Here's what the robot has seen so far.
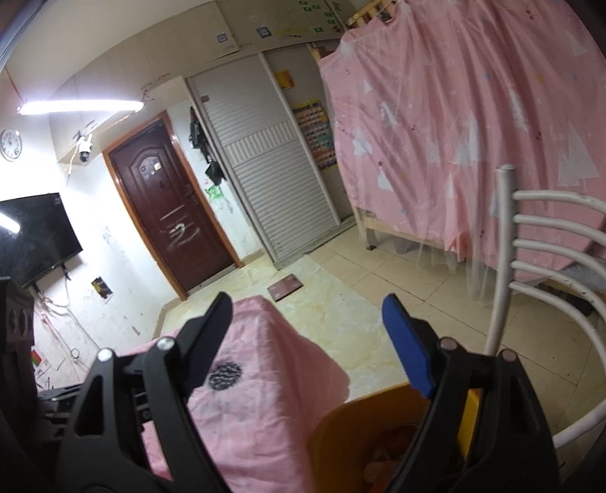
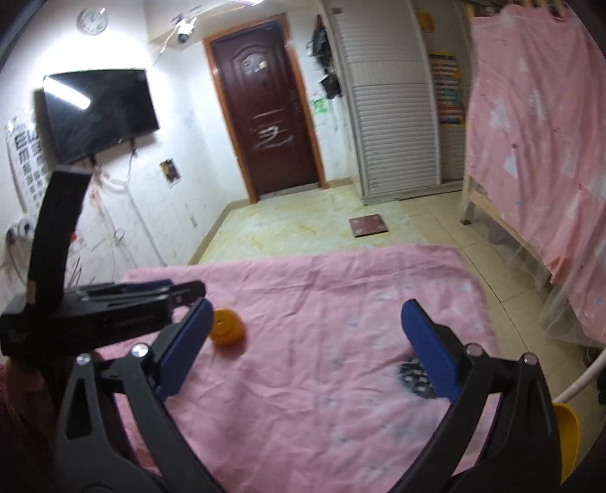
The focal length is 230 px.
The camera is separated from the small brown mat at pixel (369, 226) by 1.74 meters.
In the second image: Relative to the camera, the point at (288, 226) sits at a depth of 2.01 meters.
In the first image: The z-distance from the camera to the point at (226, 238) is 2.54 meters.
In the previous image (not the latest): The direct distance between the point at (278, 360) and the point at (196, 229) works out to 2.56 meters.
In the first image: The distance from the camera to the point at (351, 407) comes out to 0.25 meters.
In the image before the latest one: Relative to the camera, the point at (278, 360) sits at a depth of 0.26 meters.
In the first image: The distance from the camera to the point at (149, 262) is 2.25 meters.
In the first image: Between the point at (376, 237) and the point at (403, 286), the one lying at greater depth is the point at (376, 237).
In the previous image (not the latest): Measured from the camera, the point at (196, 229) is 2.48 meters away.
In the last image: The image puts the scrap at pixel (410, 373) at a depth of 0.15 meters.
